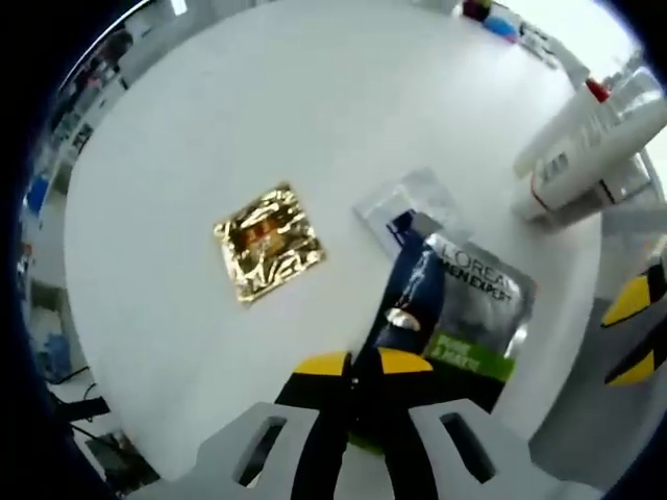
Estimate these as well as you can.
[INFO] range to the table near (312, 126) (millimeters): 159
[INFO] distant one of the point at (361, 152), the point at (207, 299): point at (361, 152)
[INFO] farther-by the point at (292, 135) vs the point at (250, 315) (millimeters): 31
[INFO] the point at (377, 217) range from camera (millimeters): 141
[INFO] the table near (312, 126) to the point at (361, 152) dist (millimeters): 50
